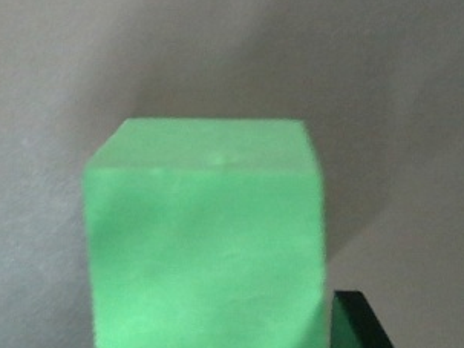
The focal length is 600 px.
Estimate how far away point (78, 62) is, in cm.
20.3
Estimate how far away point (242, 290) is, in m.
0.148
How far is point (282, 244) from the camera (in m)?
0.146
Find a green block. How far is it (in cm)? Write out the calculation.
Position in the image: (202, 207)
Endpoints: (89, 255), (323, 255)
Apparent size = 323 - 89 = 234 px
True size ≈ 5.8 cm
Depth = focal length × true size / apparent size = 600 × 5.8 / 234 = 14.9 cm
